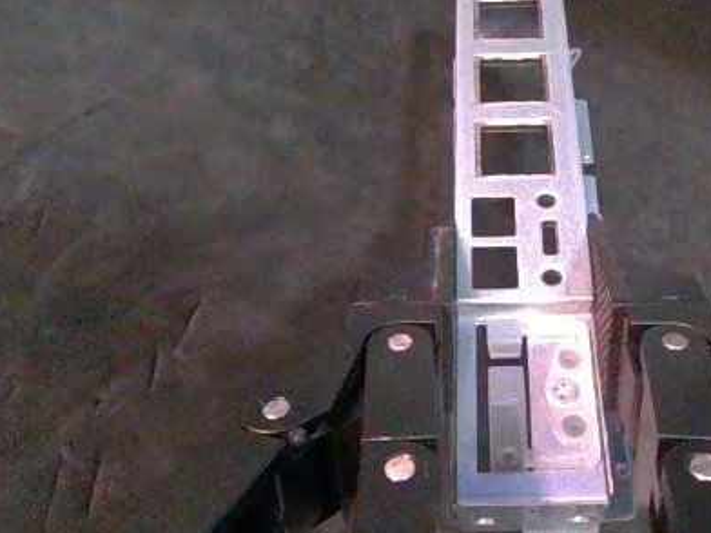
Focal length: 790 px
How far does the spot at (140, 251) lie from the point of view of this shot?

0.160m

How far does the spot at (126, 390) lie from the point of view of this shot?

0.150m

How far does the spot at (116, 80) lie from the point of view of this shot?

0.170m

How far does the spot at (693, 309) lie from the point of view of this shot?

0.128m

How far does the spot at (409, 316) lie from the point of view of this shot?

0.131m

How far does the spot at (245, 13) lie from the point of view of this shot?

0.192m

